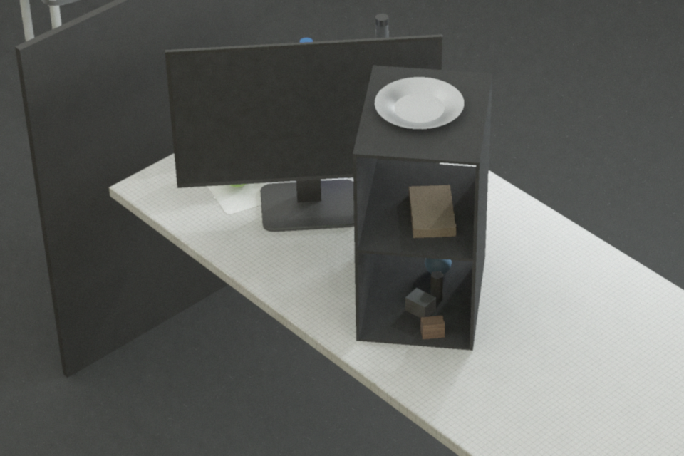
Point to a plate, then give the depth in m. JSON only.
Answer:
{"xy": [419, 102], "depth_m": 3.867}

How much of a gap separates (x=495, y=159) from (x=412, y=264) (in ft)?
5.529

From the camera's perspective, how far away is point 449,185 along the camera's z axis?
4.019 m

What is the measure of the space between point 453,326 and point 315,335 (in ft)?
0.955

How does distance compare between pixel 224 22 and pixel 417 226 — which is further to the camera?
pixel 224 22

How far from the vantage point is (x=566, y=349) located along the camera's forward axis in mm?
4021

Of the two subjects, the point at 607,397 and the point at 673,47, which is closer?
the point at 607,397

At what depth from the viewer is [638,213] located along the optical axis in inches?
222.44

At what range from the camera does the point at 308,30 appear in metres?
6.435

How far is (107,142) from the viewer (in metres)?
4.835

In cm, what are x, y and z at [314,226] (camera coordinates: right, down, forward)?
(-6.1, -0.4, 433.4)

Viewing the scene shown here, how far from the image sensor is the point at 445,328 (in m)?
4.069

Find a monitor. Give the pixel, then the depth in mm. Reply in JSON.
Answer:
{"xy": [281, 120], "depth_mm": 4241}

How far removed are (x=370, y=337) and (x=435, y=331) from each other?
0.138 m

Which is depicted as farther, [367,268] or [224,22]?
[224,22]

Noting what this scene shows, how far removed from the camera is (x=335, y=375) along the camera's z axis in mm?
5139

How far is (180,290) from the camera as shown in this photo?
5.301 metres

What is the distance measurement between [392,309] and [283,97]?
0.520m

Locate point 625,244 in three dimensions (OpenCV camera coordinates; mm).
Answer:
(810, 46, 5542)
